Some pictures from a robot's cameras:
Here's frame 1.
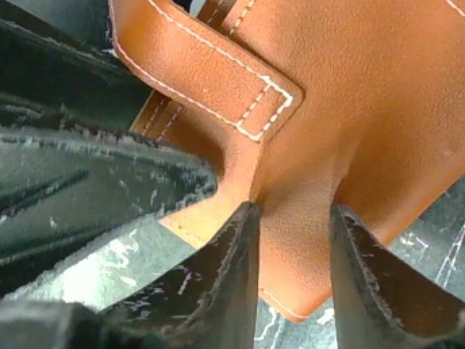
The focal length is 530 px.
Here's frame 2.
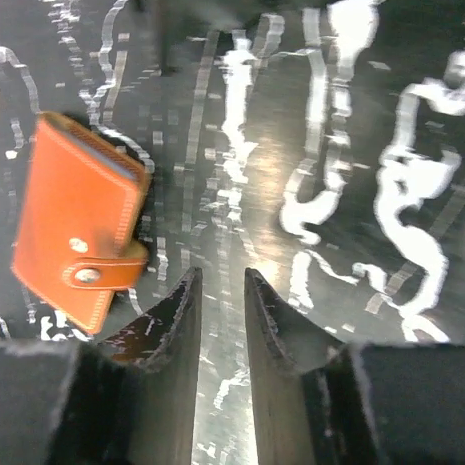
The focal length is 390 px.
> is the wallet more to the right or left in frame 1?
Right.
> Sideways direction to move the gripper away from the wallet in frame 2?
Right.
